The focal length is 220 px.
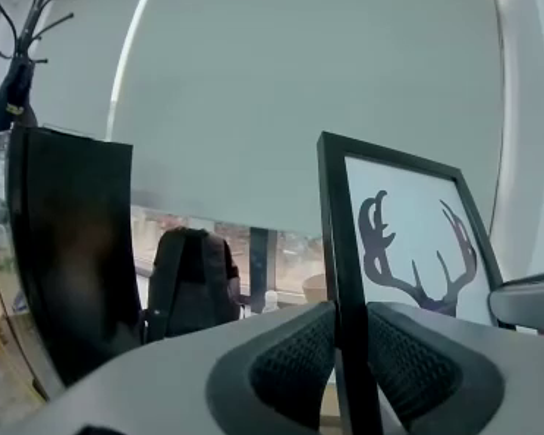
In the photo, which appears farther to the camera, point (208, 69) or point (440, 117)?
point (208, 69)

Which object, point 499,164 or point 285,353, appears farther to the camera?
point 499,164

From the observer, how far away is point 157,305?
742 millimetres

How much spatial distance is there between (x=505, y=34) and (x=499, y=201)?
76.1 centimetres

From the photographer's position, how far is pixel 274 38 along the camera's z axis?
2.255ft

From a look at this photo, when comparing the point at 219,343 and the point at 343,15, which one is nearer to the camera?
the point at 219,343

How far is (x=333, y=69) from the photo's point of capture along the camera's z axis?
2.108ft

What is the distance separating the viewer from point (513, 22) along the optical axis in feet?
1.060

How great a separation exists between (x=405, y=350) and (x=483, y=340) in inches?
1.17

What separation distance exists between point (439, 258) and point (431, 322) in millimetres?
72

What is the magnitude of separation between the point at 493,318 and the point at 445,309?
1.98 inches

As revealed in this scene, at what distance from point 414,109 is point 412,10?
42.9cm

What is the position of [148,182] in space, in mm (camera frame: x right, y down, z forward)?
(-526, -136, 940)

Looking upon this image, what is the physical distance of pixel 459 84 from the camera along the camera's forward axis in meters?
0.504

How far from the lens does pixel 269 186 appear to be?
2.543 ft

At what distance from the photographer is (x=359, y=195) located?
0.130 metres

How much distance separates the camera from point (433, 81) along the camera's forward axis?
537 millimetres

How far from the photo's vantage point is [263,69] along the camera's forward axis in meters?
0.718

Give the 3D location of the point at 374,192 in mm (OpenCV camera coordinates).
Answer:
(65, -16, 131)

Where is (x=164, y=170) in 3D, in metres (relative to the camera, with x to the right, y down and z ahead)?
(-0.439, -0.178, 0.904)

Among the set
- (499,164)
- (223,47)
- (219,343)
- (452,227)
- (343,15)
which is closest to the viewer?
(219,343)

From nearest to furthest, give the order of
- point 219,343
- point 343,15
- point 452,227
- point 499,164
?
point 219,343 → point 452,227 → point 499,164 → point 343,15

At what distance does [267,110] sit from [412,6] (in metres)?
0.709
